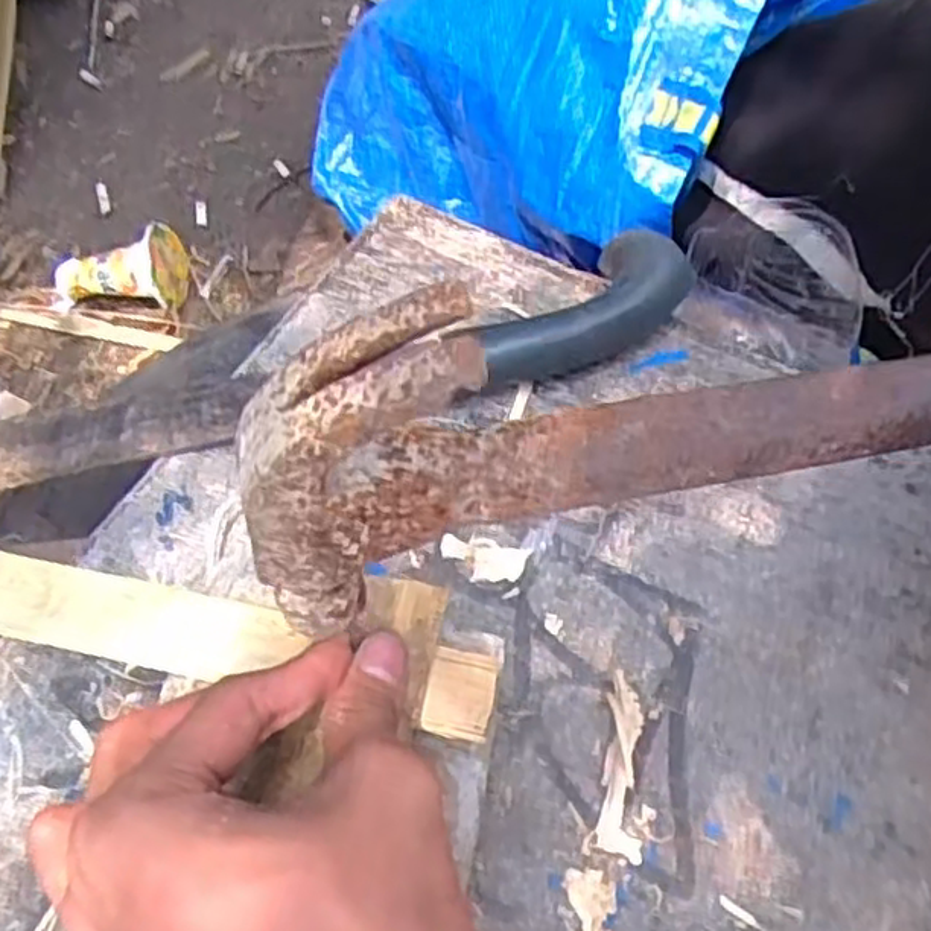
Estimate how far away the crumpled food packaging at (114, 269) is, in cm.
81.8
